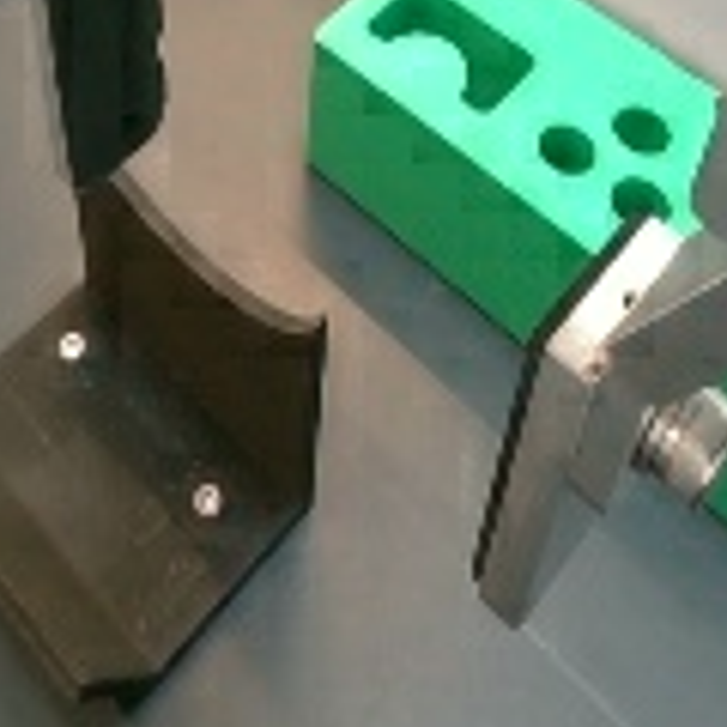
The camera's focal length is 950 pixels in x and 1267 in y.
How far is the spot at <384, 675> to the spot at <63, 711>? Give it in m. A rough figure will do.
0.11 m.
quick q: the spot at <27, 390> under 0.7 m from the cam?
Yep.
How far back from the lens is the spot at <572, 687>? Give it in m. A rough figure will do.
0.32 m.
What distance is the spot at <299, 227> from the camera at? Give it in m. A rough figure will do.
0.42 m.
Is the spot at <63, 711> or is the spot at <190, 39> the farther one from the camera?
The spot at <190, 39>.
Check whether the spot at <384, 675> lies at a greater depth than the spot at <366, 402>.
Nope.
